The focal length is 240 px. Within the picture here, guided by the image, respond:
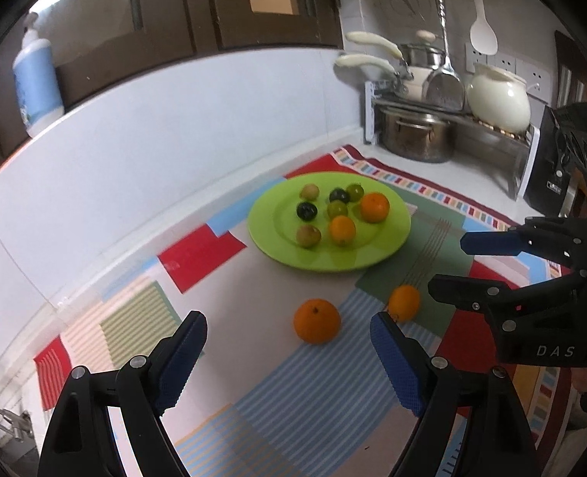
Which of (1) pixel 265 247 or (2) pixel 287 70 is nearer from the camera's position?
(1) pixel 265 247

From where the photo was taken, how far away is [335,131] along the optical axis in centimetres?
47.5

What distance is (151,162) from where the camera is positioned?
24.9cm

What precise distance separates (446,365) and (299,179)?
35.7 centimetres

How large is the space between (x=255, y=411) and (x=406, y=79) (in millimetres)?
601

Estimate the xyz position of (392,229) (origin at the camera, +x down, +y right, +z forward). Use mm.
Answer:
(-13, 124, 278)

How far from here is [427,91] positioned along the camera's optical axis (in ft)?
1.17

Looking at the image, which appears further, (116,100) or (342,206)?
(342,206)

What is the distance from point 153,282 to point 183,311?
71 millimetres

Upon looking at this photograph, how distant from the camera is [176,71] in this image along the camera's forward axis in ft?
0.70

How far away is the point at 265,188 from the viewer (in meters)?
0.38

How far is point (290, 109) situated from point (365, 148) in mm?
236

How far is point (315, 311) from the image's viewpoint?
18.3 cm

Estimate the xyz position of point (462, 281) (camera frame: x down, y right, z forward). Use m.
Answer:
(0.022, 0.094, 0.105)

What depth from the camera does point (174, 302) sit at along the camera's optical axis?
245 millimetres

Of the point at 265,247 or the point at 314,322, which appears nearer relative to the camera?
the point at 314,322

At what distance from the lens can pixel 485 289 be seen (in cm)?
9.0
